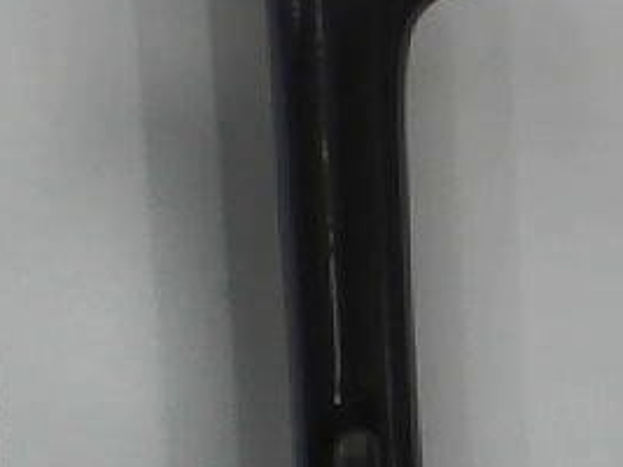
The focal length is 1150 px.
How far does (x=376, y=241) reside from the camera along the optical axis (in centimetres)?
27.8

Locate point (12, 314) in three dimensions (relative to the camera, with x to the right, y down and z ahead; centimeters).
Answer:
(-6.9, 1.8, 27.4)

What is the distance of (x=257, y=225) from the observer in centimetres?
27.7

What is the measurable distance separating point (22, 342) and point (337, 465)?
80mm

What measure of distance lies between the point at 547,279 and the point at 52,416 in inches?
4.84

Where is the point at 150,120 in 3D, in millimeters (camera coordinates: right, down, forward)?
(-38, -26, 268)

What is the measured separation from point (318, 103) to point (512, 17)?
0.052 meters

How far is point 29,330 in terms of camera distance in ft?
0.903

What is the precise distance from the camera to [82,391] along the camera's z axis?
0.918ft

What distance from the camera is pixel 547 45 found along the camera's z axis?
27.5cm

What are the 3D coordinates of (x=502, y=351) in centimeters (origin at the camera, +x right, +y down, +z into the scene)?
(4.7, 2.9, 29.0)

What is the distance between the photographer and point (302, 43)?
0.267m

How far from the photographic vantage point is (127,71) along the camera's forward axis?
0.869ft

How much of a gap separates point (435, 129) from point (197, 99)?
5.8 centimetres

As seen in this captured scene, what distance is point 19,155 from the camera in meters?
0.266

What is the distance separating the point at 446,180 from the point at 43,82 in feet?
0.323

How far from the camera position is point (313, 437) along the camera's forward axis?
0.930 ft
